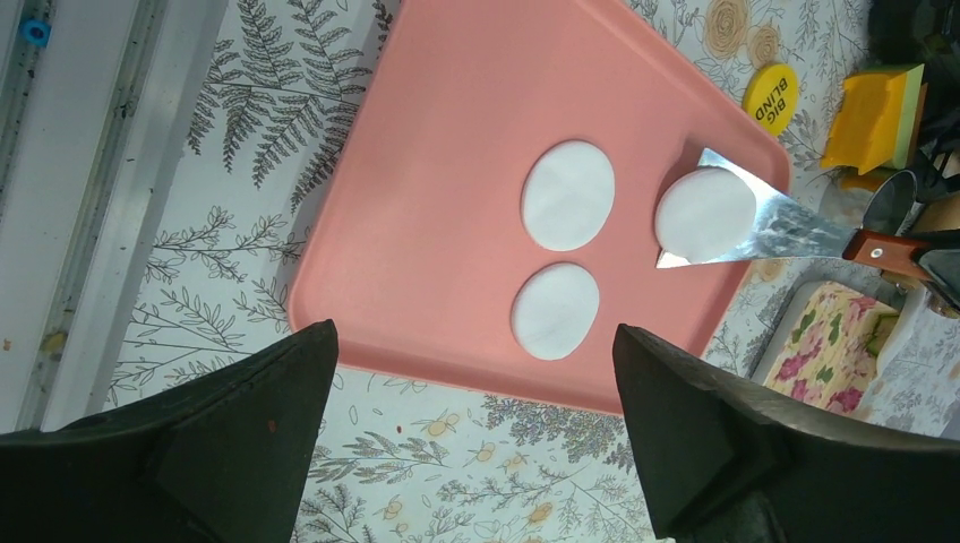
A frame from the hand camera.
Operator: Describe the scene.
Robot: A pink tray sits on a table covered with a plant-patterned cloth, with white rounded discs on it and a spatula holding one of them. Dark gripper fingers reach in from the bottom edge. Around the tray are a yellow disc with black lettering, a yellow-and-green object, a floral-patterned item and a pale metal-edged frame.
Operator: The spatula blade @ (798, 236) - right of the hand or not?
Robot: yes
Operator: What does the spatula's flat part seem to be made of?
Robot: Shiny metal
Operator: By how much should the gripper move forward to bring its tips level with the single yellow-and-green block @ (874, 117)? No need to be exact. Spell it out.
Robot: twenty-three centimetres
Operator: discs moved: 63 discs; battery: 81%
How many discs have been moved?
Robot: 63 discs
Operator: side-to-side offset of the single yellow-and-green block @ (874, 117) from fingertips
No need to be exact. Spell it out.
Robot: right: twenty-nine centimetres
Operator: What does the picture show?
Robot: A top-down view of a pink tray with white discs, one of them resting on a spatula, on a botanical-print tablecloth.
